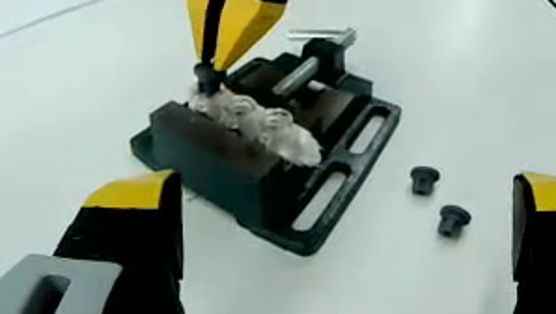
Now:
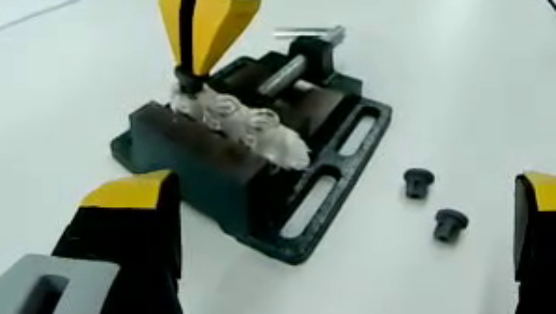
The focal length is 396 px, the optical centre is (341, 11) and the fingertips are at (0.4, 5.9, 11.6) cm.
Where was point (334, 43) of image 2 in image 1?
[346, 45]
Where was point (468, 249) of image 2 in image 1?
[470, 245]
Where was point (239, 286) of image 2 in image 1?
[251, 279]
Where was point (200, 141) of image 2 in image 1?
[217, 139]
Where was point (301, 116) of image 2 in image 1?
[313, 116]
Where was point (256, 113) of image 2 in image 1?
[271, 112]
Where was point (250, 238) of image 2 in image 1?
[265, 231]
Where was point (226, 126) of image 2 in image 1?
[243, 124]
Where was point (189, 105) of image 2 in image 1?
[207, 105]
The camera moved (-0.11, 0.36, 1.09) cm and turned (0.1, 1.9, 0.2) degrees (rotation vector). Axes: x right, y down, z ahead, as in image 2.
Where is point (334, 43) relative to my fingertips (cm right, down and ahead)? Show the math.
In image 1: (346, 45)
Lens distortion: small
Corrected for the turn = (346, 45) rotated by (-0.1, -1.9, -0.2) degrees = (333, 46)
Shift in y = 46 - 43 = 3 px, too small to triangulate
Depth ~ 32.7 cm
Right of the camera = (x - centre x) * depth / focal length = (334 - 341) * 32.7 / 396 = -0.6 cm
Down from the camera = (y - centre y) * depth / focal length = (43 - 11) * 32.7 / 396 = 2.6 cm
From the fingertips = (right, down, depth) - fingertips = (-0.6, 2.6, 32.7) - (0.4, 5.9, 11.6) = (-1.0, -3.3, 21.1) cm
Between the fingers? no
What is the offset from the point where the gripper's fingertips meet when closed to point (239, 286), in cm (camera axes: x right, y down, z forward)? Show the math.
In image 1: (251, 279)
Lens distortion: too large to triangulate
Depth ~ 15.0 cm
Right of the camera ~ -4.8 cm
Down from the camera ~ 13.1 cm
From the fingertips = (right, down, depth) - fingertips = (-4.8, 13.1, 15.0) - (0.4, 5.9, 11.6) = (-5.2, 7.2, 3.4) cm
Between the fingers? no
